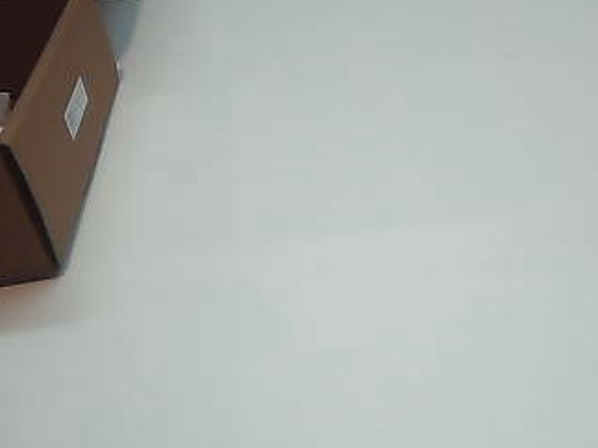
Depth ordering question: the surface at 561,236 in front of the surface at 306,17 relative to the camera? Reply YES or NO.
YES

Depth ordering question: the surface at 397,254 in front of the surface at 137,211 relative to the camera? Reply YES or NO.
YES

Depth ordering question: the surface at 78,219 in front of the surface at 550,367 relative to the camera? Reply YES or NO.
NO

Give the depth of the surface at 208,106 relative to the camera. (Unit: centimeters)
Roughly 45.7 cm.

